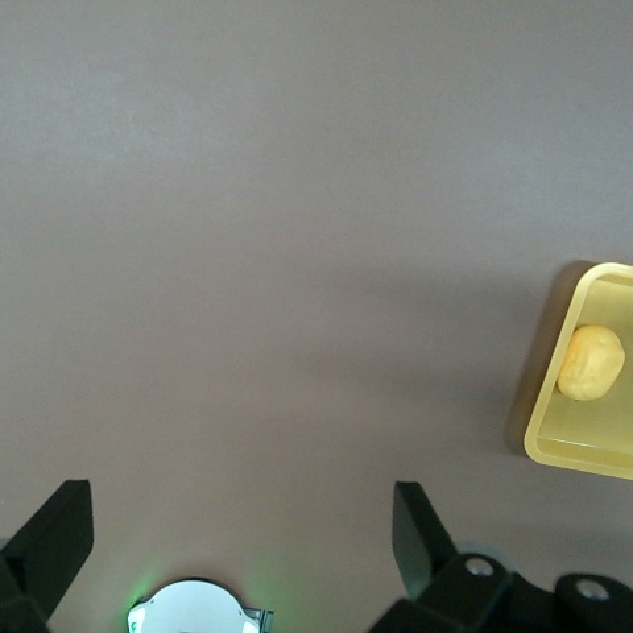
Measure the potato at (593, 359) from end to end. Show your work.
Actual size ≈ 9.2 cm
Edges: (580, 400), (604, 327)
Size in pixels = √((604 − 580)² + (400 − 327)²) = 77 px
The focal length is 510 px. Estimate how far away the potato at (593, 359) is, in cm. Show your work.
Depth = focal length × actual size / size in pixels = 510 × 9.2 / 77 = 60.9 cm
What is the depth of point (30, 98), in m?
0.569
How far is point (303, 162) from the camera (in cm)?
58.4
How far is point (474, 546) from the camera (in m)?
0.705
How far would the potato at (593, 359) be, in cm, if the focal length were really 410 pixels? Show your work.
Depth = focal length × actual size / size in pixels = 410 × 9.2 / 77 = 49.0 cm
